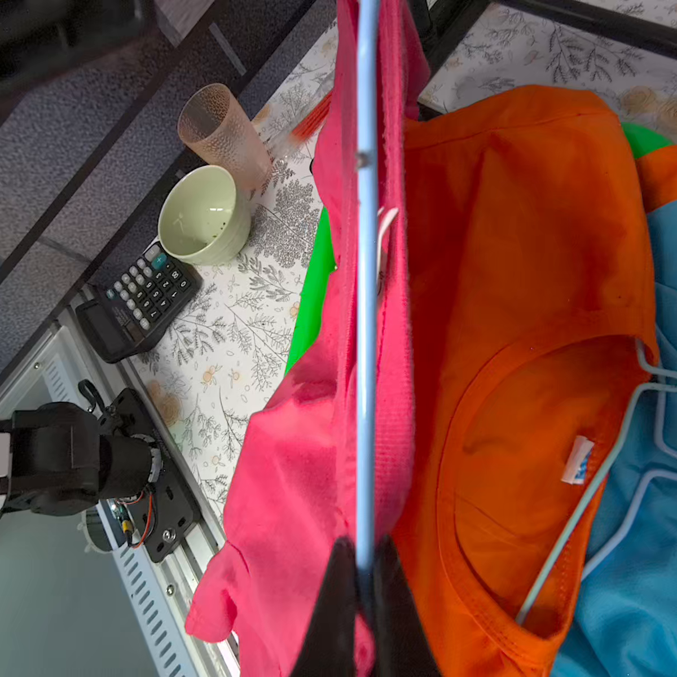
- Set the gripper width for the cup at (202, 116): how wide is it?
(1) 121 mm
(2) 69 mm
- 2
